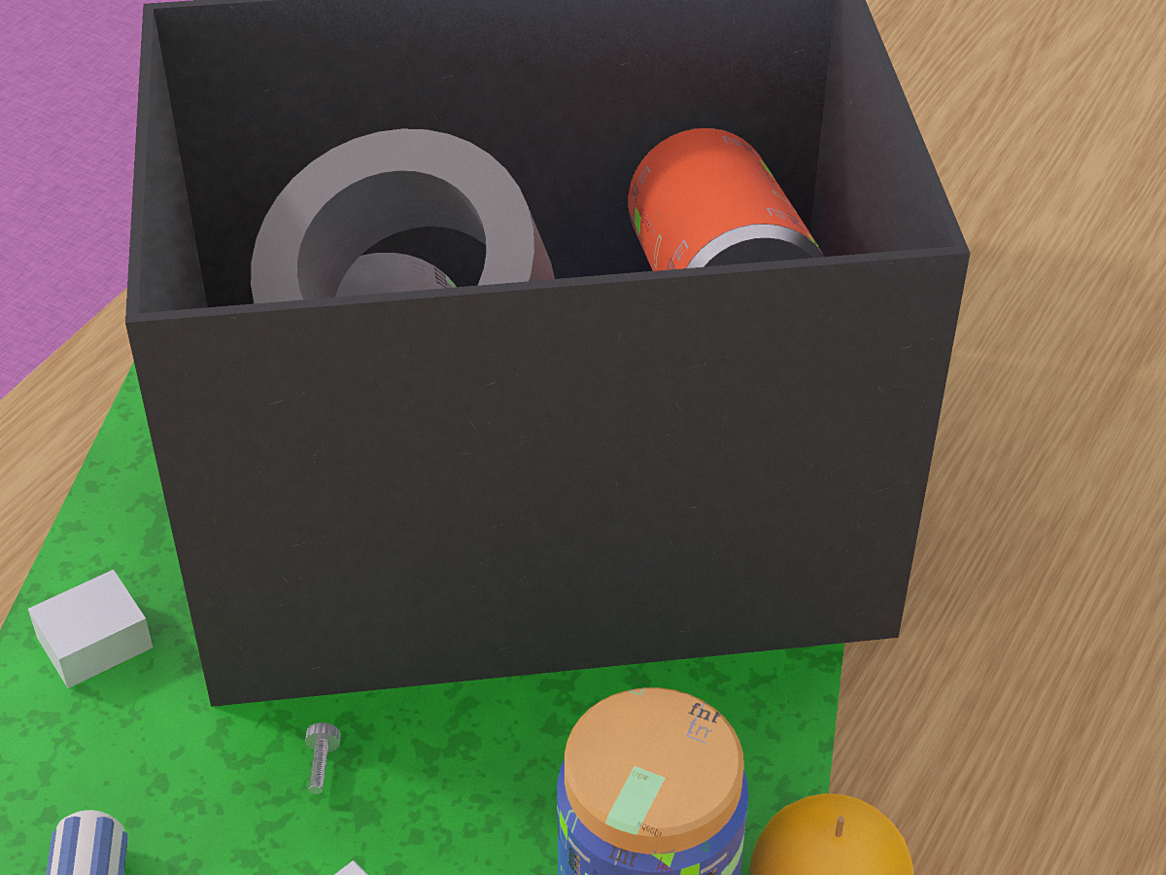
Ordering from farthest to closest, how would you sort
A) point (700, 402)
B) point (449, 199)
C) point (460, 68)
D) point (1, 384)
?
1. point (1, 384)
2. point (460, 68)
3. point (449, 199)
4. point (700, 402)

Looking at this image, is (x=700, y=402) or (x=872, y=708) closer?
(x=700, y=402)

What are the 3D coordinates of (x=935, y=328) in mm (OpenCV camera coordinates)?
(131, -41, 722)

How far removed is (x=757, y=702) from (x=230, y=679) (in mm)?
223

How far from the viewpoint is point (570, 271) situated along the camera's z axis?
3.080 ft

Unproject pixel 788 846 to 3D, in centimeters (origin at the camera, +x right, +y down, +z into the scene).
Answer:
(7.6, 15.1, 71.9)

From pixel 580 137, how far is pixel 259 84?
0.479 feet

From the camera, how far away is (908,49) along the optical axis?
3.850ft

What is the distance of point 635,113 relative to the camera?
877 millimetres

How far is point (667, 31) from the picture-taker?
2.781 feet

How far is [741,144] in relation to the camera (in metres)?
0.865

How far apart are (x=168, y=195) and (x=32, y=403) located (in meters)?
0.204

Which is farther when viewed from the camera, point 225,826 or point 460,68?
point 460,68

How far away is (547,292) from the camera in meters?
0.686

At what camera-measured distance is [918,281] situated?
2.312 feet

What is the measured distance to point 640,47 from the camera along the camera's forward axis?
2.795 ft

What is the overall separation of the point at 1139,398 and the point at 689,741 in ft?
1.263
